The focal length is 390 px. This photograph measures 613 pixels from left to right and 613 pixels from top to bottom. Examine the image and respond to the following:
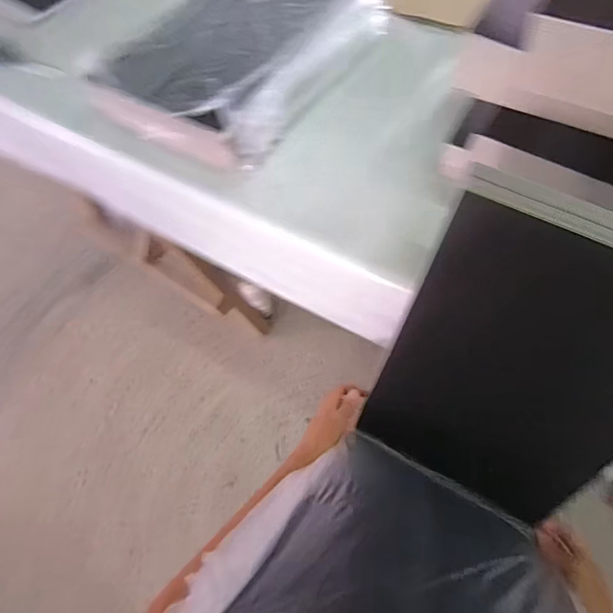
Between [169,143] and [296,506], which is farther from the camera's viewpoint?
[169,143]

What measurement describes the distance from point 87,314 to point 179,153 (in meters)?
0.990

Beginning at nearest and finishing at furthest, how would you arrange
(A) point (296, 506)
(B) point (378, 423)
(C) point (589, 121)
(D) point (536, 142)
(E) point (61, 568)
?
(A) point (296, 506), (C) point (589, 121), (D) point (536, 142), (B) point (378, 423), (E) point (61, 568)

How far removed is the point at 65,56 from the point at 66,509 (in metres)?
1.100

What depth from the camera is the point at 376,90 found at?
58.1 centimetres

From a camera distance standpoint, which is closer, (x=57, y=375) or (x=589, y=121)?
(x=589, y=121)

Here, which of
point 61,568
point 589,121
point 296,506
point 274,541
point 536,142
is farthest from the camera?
point 61,568

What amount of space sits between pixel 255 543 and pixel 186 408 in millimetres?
1013

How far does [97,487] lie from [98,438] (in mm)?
128

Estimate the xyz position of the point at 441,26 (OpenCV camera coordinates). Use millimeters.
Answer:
(220, -453, 582)

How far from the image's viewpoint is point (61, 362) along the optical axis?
50.91 inches

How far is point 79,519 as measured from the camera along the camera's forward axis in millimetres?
1124

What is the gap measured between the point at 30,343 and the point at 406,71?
1.360 meters

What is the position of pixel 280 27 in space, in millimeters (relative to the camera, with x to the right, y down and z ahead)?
(-36, -410, 545)

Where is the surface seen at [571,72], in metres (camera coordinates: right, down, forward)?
(0.259, -0.228, 0.345)

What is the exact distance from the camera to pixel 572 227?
295 millimetres

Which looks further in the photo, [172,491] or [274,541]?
[172,491]

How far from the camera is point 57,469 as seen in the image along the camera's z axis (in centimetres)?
116.6

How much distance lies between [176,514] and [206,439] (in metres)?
0.190

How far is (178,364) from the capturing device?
1.280 metres

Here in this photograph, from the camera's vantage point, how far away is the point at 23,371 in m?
1.285

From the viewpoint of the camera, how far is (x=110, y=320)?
134.1 centimetres

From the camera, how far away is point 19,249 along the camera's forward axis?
141.7 cm
